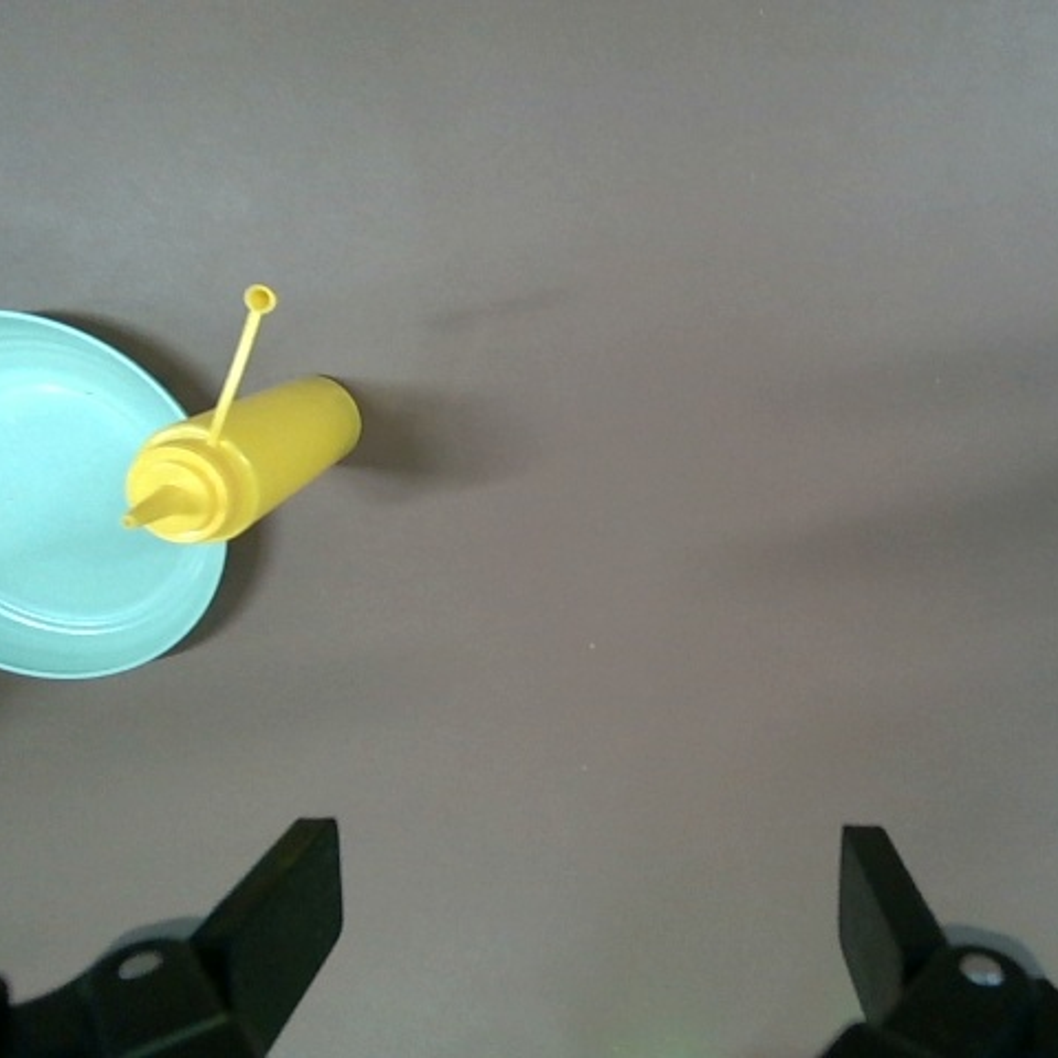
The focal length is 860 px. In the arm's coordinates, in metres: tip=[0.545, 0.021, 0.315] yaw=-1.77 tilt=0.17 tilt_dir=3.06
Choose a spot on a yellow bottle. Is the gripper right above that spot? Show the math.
Yellow bottle: at (241, 459)
Where the gripper would land: (615, 479)
Offset right in the image ~ -0.138 m
Offset up in the image ~ 0.043 m
Image right, in the arm's axes = (cos(yaw), sin(yaw)) = (cos(-1.77), sin(-1.77)) = (-0.198, -0.980)
Image up, in the arm's axes = (-sin(yaw), cos(yaw)) = (0.980, -0.198)
Move = offset right * image right + offset up * image up = -0.138 * (-0.198, -0.980) + 0.043 * (0.980, -0.198) = (0.069, 0.127) m
Target = tip + move = (0.545, 0.021) + (0.069, 0.127) = (0.614, 0.148) m
Distance to move = sqrt(0.069**2 + 0.127**2) = 0.145 m
Lined up (within 0.02 m)? 0.145 >= 0.02, so no
